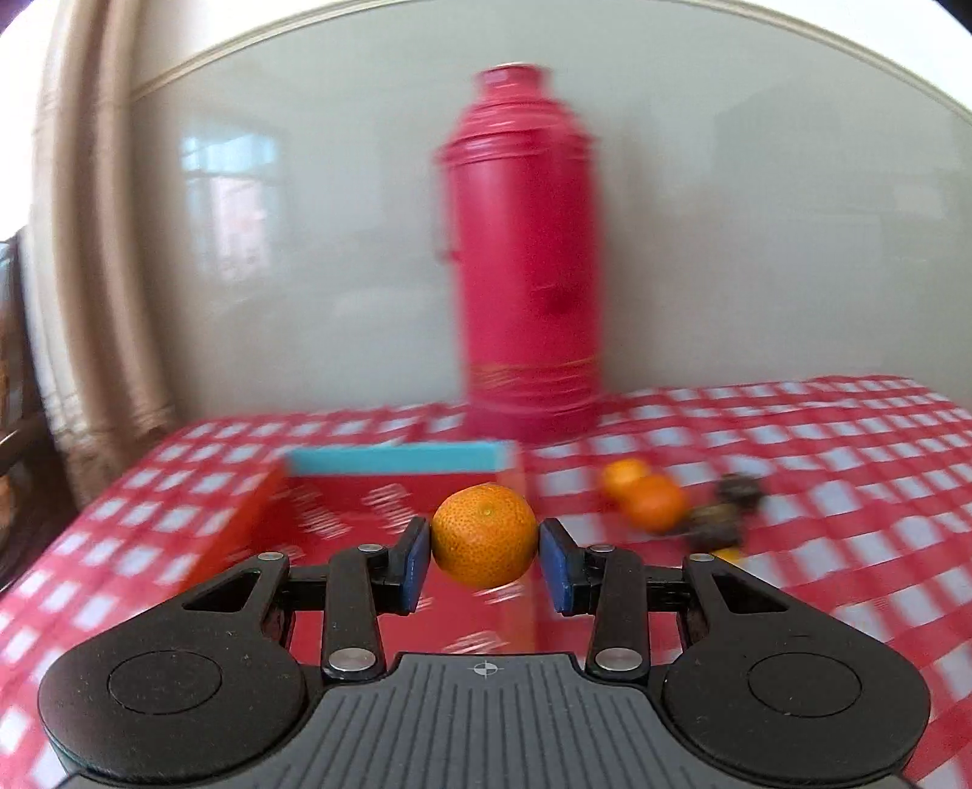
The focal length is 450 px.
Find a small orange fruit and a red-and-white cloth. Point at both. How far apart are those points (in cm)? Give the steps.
Small orange fruit: pixel (484, 530), depth: about 12.3 cm
Red-and-white cloth: pixel (862, 527), depth: about 24.4 cm
Gap in the image plane: about 28.9 cm
Depth gap = 24.4 - 12.3 = 12.1 cm
Total distance = sqrt(gap in the image plane^2 + depth gap^2) = sqrt(28.9^2 + 12.1^2) = 31.3 cm
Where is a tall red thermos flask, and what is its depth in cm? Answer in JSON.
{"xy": [517, 168], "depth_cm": 32.2}
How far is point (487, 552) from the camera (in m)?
0.122
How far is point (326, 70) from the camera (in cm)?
41.2
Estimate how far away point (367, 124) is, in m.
0.443
